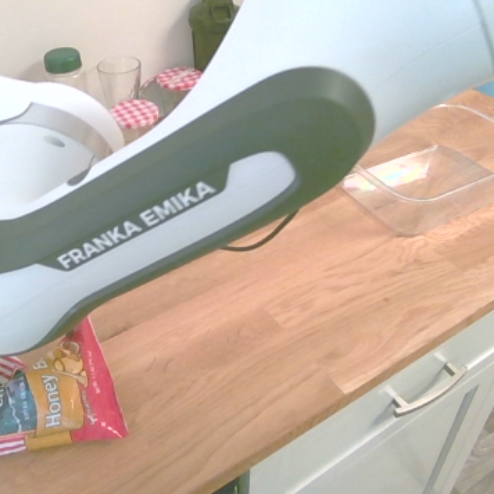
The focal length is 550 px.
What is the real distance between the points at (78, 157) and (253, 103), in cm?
14.8
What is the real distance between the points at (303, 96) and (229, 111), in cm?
2.9
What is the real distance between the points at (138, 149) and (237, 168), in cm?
4.6
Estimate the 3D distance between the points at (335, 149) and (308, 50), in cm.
4.0
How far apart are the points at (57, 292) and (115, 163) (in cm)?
7.4
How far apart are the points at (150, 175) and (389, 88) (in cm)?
10.3
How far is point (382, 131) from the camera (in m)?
0.24
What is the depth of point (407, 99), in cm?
22.8
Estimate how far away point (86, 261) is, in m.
0.26
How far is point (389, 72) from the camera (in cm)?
21.8
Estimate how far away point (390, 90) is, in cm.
22.2
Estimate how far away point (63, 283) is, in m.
0.27
